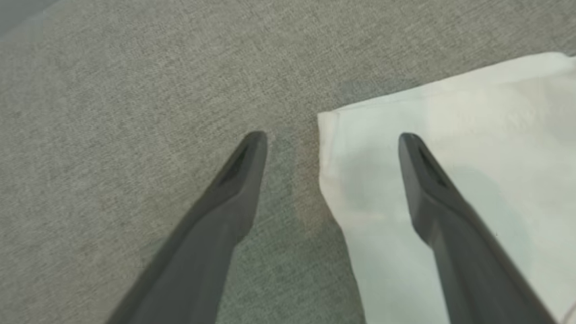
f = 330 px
Would you say the spot at [318, 222] or the spot at [147, 1] is farther from the camera?
the spot at [147, 1]

Would you say the spot at [63, 102] or the spot at [363, 130] is farther from the camera?
the spot at [63, 102]

Would you say the spot at [378, 87] or the spot at [55, 185] is farther from the camera?
the spot at [55, 185]

